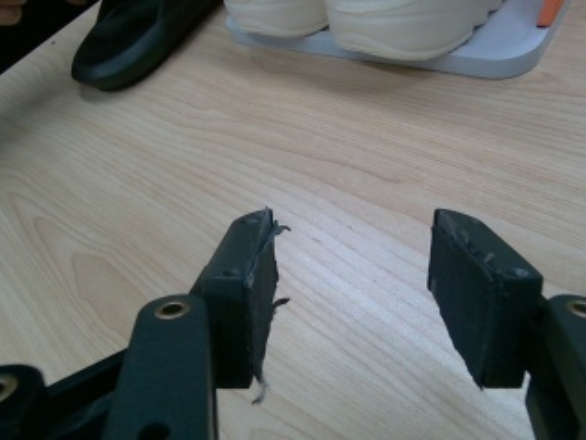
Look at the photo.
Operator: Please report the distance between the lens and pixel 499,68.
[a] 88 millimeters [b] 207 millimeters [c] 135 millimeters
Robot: [b] 207 millimeters
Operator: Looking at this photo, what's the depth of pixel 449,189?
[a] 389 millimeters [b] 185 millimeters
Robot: [b] 185 millimeters
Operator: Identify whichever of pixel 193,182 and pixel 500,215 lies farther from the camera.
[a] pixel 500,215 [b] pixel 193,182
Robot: [b] pixel 193,182
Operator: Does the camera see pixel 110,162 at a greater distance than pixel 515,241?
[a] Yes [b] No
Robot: [a] Yes
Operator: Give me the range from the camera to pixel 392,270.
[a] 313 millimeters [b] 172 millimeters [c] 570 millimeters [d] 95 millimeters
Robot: [b] 172 millimeters
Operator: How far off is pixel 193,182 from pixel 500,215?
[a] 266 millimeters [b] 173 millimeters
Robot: [b] 173 millimeters
